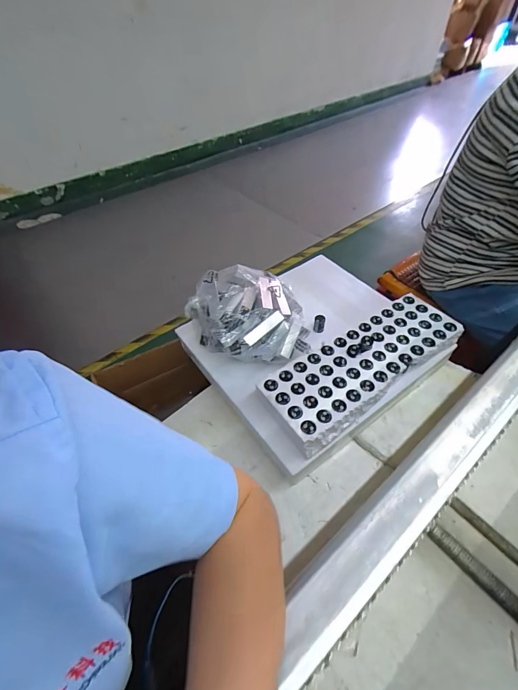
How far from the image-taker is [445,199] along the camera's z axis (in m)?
0.84

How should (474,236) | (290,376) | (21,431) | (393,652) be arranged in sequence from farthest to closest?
(474,236) → (290,376) → (393,652) → (21,431)

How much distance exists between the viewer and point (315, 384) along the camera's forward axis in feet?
1.88

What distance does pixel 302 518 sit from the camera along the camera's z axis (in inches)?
21.03

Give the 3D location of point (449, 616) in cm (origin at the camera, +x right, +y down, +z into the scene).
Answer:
(20.0, 28.5, 35.9)

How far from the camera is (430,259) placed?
89.2cm

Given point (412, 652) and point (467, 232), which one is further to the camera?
point (467, 232)

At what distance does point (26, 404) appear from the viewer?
0.15 metres

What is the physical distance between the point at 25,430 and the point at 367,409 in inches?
20.92

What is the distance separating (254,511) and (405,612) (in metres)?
0.23

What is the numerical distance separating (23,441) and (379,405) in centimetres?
55.5

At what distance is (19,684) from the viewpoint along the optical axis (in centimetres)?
16.3

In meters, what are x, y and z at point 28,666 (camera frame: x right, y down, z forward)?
(-0.112, 0.156, 0.166)

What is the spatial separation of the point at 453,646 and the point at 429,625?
1.01 inches

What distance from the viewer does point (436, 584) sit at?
14.83 inches

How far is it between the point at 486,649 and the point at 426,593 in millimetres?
64

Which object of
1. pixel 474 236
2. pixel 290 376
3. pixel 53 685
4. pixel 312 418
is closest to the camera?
pixel 53 685

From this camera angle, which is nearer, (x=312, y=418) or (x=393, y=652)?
(x=393, y=652)

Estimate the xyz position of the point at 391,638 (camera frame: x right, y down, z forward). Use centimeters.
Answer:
(13.4, 29.7, 34.5)

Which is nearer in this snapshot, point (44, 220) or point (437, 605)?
point (437, 605)

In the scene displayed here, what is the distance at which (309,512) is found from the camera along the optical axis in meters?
0.54

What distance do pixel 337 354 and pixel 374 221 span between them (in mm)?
1972

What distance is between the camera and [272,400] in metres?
0.56
